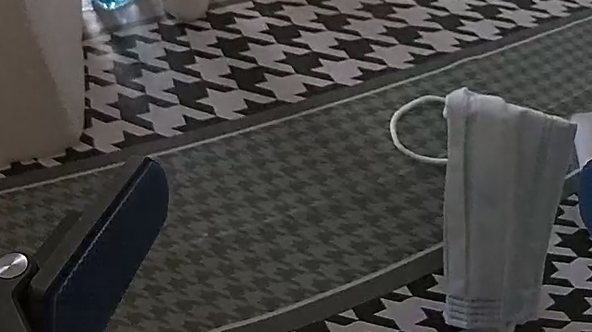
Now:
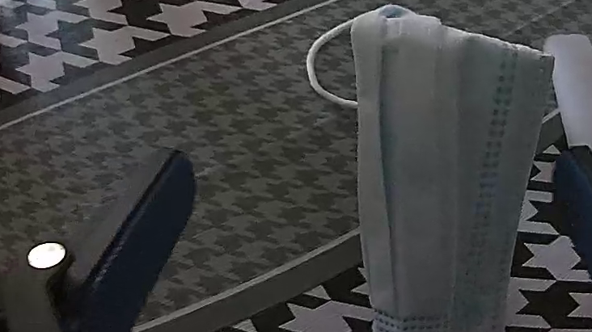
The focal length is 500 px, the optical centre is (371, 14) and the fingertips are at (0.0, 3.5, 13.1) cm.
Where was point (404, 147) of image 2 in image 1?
[478, 182]
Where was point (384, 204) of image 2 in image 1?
[463, 220]
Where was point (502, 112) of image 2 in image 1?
[542, 165]
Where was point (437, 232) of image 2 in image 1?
[498, 241]
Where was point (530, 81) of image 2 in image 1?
[561, 144]
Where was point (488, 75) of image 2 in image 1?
[535, 138]
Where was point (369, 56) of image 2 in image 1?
[457, 121]
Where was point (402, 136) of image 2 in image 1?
[477, 175]
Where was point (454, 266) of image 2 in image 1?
[507, 268]
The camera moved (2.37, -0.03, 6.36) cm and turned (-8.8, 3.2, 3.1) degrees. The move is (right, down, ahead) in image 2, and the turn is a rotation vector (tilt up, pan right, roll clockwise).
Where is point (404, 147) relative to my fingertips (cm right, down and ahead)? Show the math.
Same point in image 1: (478, 182)
Lens distortion: too large to triangulate
Depth by eye ~ 11.5 cm
Right of the camera = (x - centre x) * depth / focal length = (404 - 371) * 11.5 / 500 = 0.8 cm
Down from the camera = (y - centre y) * depth / focal length = (147 - 14) * 11.5 / 500 = 3.1 cm
Offset = (right, down, depth) - fingertips = (0.8, 3.1, 11.5) - (0.0, 3.5, 13.1) = (0.8, -0.4, -1.6) cm
Would closing now pinch that exact spot? yes
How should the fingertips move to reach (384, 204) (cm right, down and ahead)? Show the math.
Same point in image 1: (463, 220)
Lens distortion: too large to triangulate
Depth by eye ~ 11.4 cm
Right of the camera ~ 0.3 cm
Down from the camera ~ 4.6 cm
Offset = (right, down, depth) - fingertips = (0.3, 4.6, 11.4) - (0.0, 3.5, 13.1) = (0.3, 1.1, -1.7) cm
Would closing now pinch that exact spot? yes
